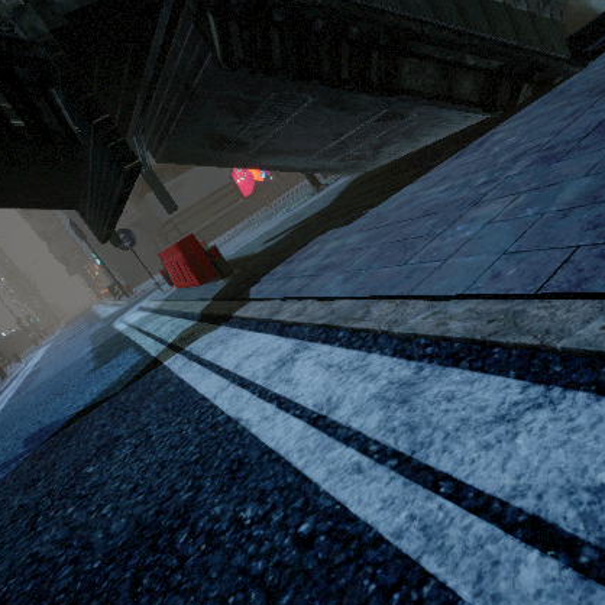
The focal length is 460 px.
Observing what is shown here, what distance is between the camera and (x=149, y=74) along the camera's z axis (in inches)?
233

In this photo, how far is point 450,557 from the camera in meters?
1.14

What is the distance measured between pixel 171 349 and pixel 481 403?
4.32 metres

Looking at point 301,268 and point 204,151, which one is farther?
point 204,151

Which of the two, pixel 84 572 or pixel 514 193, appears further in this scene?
pixel 514 193

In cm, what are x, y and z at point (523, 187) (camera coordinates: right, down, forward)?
(151, -79, 309)

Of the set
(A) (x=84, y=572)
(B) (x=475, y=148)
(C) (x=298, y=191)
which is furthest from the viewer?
(C) (x=298, y=191)

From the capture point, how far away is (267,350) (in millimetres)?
3354

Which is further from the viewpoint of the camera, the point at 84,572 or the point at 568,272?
the point at 84,572

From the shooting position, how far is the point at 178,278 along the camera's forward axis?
1020 cm

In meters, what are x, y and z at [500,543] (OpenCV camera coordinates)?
(0.47, 0.57, 1.09)

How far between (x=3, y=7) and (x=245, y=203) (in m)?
21.0

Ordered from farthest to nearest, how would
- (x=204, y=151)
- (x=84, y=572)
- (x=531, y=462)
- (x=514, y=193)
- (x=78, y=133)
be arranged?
(x=204, y=151) > (x=78, y=133) > (x=514, y=193) > (x=84, y=572) > (x=531, y=462)

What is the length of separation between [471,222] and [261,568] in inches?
96.7

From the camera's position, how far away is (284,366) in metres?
2.87

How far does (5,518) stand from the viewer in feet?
11.2

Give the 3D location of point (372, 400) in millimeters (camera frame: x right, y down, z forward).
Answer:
(299, 409, 1958)

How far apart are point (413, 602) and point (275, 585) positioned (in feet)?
1.53

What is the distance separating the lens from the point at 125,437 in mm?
3455

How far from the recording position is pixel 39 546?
8.63 ft

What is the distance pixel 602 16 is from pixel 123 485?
8.21 meters

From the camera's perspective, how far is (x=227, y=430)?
2532 millimetres

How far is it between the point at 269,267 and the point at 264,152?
3019 mm
